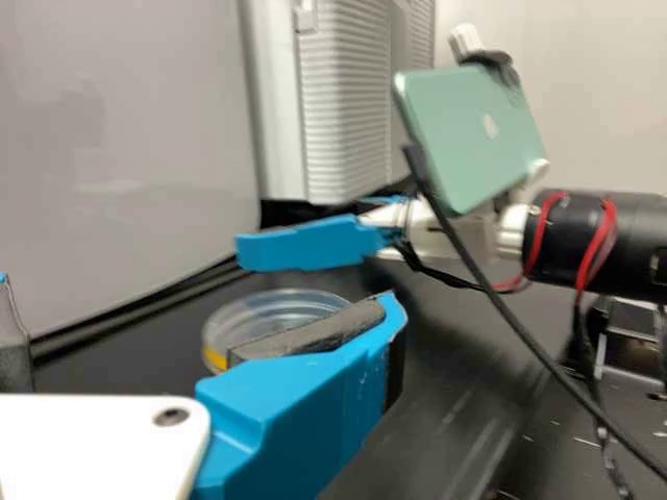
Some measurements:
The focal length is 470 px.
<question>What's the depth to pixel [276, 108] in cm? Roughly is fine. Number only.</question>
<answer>51</answer>
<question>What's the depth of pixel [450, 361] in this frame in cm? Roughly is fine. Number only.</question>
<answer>27</answer>
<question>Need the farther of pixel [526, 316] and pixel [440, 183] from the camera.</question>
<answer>pixel [526, 316]</answer>
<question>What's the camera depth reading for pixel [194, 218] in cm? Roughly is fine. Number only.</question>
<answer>42</answer>
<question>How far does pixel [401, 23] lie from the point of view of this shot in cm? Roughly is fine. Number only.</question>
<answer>60</answer>
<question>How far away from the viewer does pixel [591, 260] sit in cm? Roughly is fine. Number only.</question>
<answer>24</answer>
